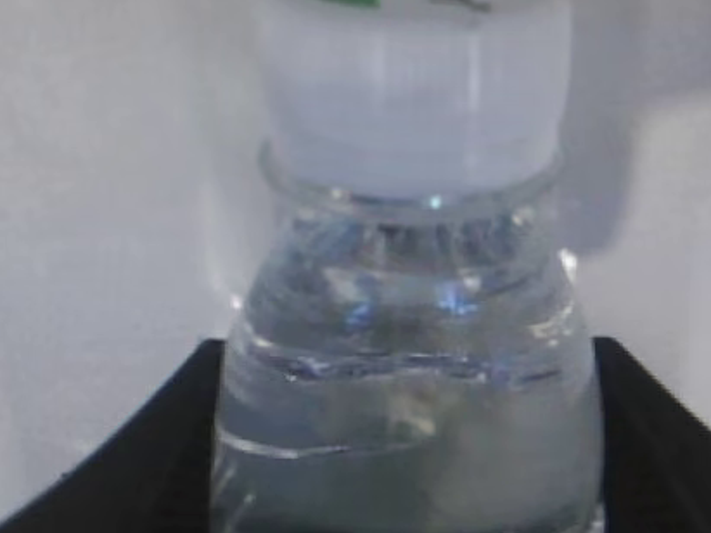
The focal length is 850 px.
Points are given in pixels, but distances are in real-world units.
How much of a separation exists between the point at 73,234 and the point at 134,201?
0.038 ft

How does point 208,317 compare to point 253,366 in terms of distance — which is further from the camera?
point 208,317

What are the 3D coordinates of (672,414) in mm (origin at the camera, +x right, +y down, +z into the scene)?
(35, 16, 94)

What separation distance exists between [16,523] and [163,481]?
1.3cm

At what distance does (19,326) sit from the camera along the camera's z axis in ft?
0.469

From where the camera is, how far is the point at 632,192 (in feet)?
0.410

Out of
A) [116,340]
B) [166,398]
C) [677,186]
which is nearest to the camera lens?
[166,398]

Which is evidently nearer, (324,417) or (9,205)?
(324,417)

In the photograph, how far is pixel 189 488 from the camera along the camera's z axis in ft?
0.305

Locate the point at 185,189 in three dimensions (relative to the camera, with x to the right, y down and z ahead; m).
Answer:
(-0.025, -0.012, 0.129)

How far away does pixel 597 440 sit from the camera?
10.2 centimetres

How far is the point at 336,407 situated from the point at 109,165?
51mm

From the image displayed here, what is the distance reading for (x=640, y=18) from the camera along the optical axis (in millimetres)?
111

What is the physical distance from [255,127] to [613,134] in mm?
52

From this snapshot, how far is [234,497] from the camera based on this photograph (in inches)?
4.13

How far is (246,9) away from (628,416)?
0.071m

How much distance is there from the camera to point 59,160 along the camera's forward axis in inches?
5.03

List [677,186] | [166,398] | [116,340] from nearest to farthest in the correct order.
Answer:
[166,398], [677,186], [116,340]

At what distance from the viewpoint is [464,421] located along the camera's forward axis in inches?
4.22

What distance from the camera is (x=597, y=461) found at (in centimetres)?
10.3

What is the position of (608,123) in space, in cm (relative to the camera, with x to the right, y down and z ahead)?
(3.6, -2.1, 11.9)

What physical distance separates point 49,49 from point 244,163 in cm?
3.1
